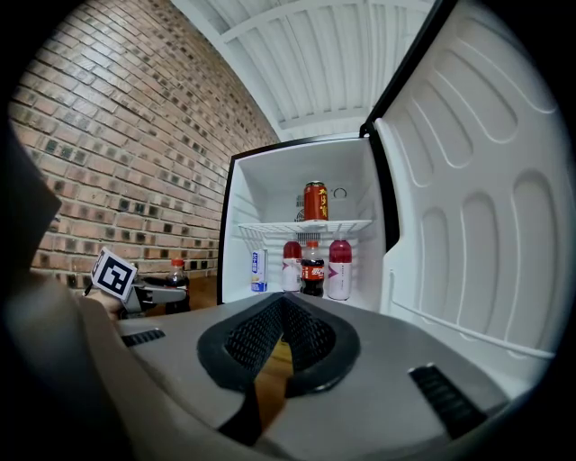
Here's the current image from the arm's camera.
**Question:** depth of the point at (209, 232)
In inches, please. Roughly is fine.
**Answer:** approx. 30 in

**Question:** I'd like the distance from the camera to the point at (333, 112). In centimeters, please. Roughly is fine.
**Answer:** approx. 154 cm

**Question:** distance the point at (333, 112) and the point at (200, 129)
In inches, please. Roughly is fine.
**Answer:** approx. 72 in

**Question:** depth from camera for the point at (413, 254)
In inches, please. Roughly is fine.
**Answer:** approx. 6 in

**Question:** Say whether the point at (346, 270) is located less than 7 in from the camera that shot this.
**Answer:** nope

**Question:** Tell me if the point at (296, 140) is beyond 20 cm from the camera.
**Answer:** yep

